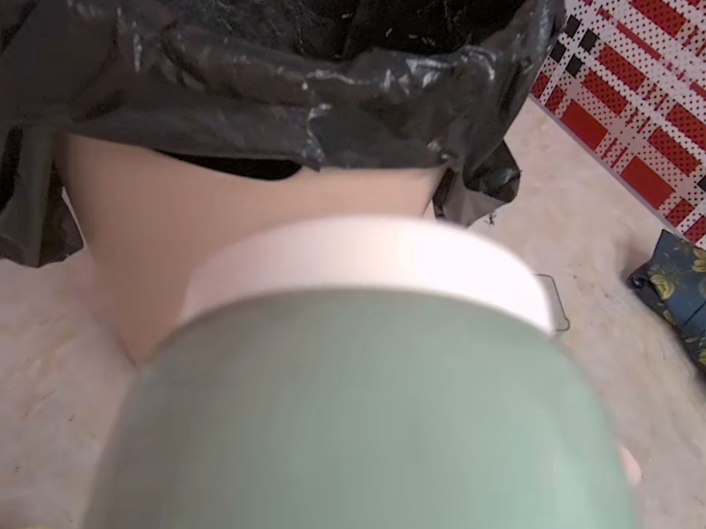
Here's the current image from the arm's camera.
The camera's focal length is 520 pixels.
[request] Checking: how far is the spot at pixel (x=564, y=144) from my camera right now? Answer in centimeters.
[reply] 68.2 cm
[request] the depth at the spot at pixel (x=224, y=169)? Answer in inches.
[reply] 7.1 in
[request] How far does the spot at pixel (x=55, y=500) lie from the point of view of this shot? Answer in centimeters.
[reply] 32.1 cm
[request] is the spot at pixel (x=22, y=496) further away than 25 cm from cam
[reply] yes
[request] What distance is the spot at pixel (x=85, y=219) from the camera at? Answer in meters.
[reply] 0.241 m
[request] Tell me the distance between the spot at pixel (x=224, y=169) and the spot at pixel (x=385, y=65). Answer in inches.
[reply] 2.5 in
